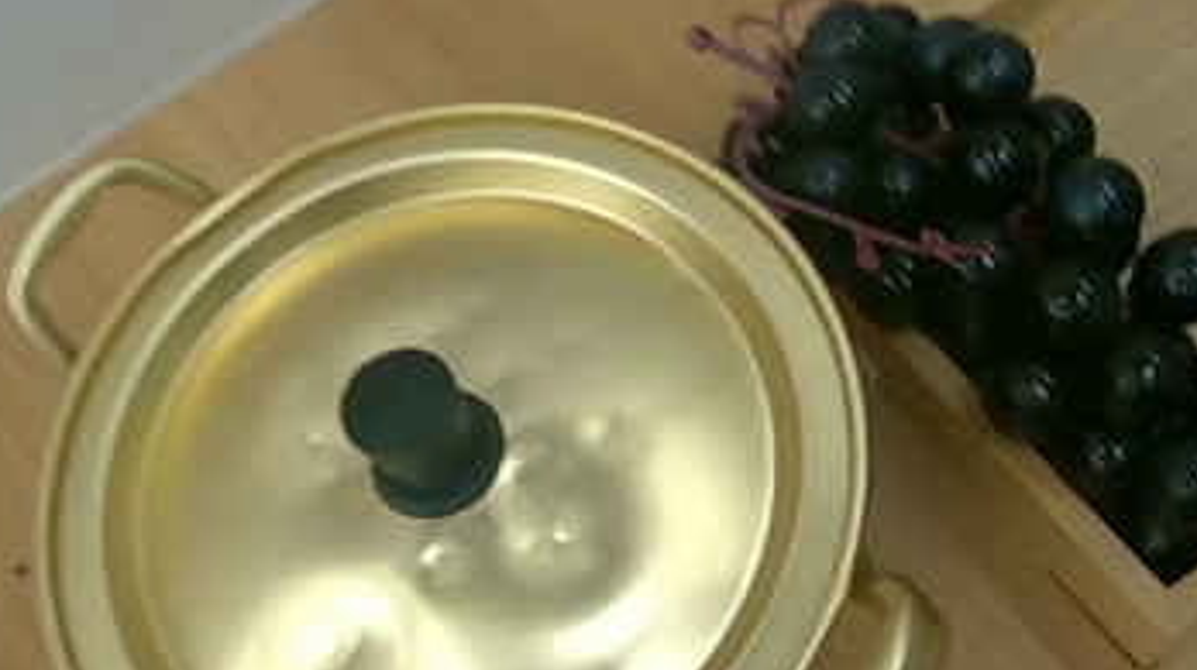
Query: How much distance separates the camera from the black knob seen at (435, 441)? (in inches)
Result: About 9.6 in.
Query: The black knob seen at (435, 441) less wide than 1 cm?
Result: Nope
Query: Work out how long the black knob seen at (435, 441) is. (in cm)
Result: Approximately 3.3 cm.
